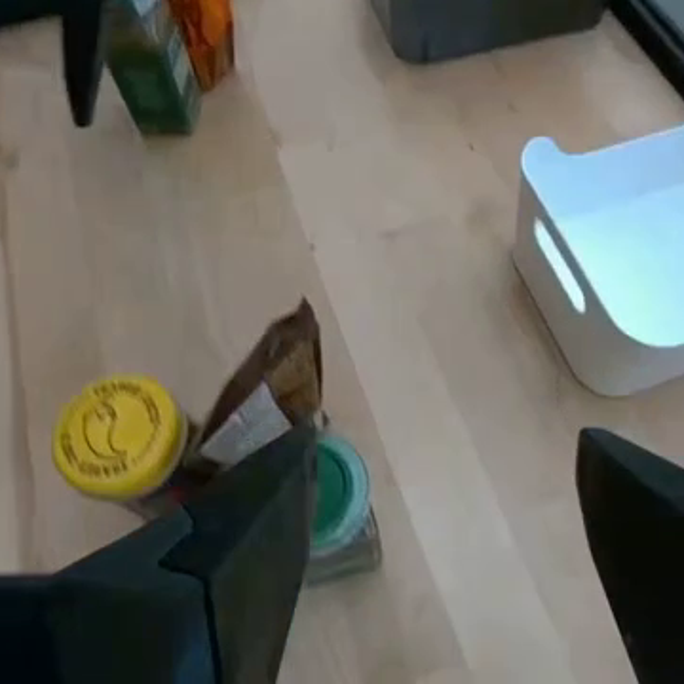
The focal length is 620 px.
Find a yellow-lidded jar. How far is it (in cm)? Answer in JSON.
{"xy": [122, 436], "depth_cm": 23.2}
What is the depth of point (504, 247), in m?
0.399
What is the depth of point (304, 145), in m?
0.442
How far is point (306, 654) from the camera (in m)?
0.294
